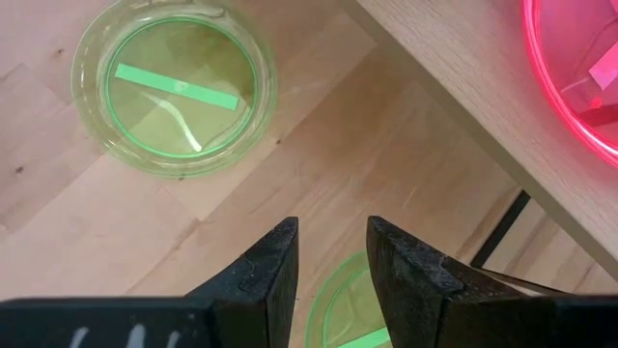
Up or down, and how much, to bring the fingers in line with the neon green plate at pixel (350, 308) in the wrist camera picture? Roughly is fine. Answer in a sentence. Seen from the wrist camera, the neon green plate at pixel (350, 308) sits off the gripper axis vertically, at 0.14 metres down.
L/R offset to the neon green plate at pixel (350, 308) from the tips? Roughly is fine. Answer in a sentence. Laterally, the neon green plate at pixel (350, 308) lies away from the gripper tips by 0.02 metres right.
how far forward along the approach axis is the neon green plate at pixel (350, 308) relative to the finger tips
Roughly is fine. Answer in a sentence. Only counting the approach direction, the neon green plate at pixel (350, 308) is forward of the fingertip plane by 0.12 metres.
